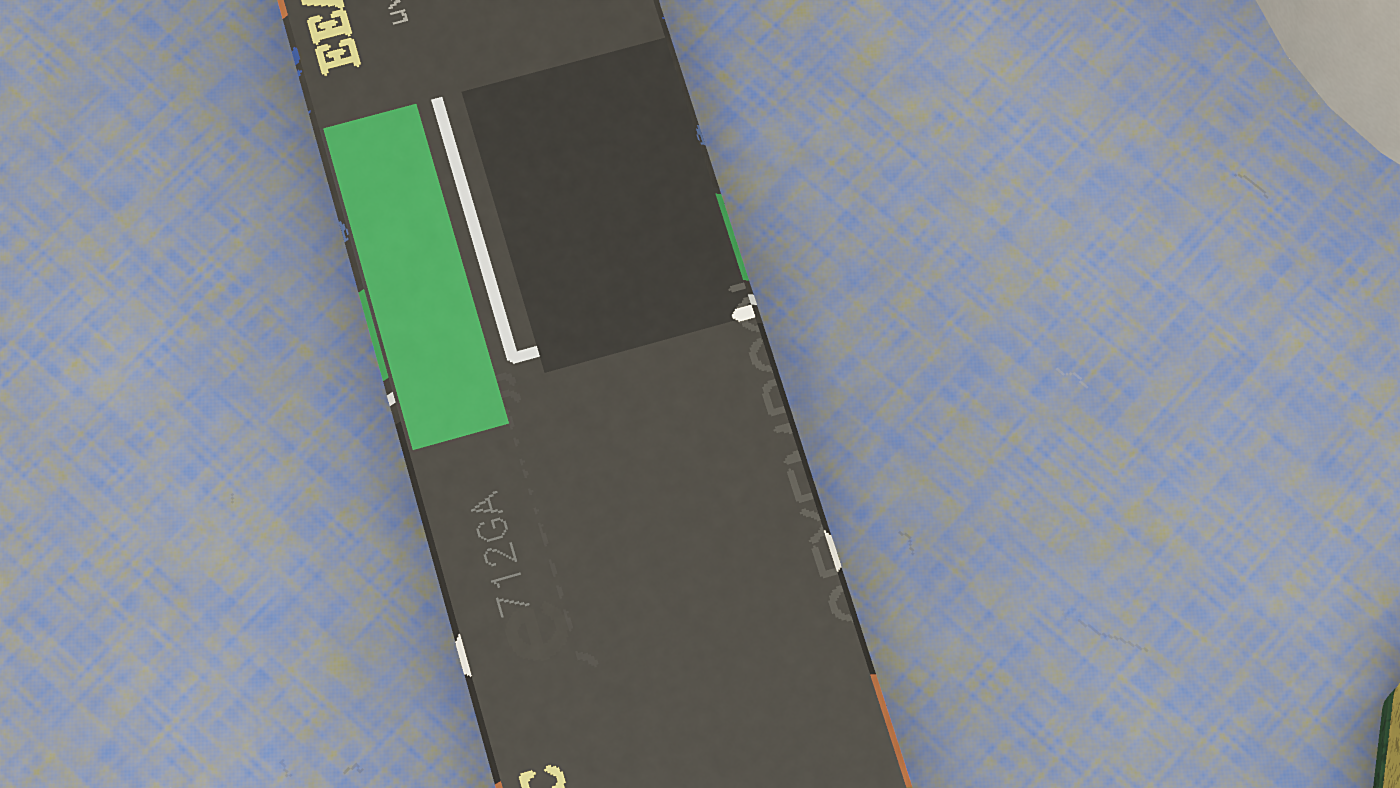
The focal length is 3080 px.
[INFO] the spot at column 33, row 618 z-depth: 415 mm
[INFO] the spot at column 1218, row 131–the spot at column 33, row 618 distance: 179 mm
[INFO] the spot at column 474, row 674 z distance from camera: 374 mm
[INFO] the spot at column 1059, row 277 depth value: 432 mm
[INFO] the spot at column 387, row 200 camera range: 394 mm
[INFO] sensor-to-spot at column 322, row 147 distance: 397 mm
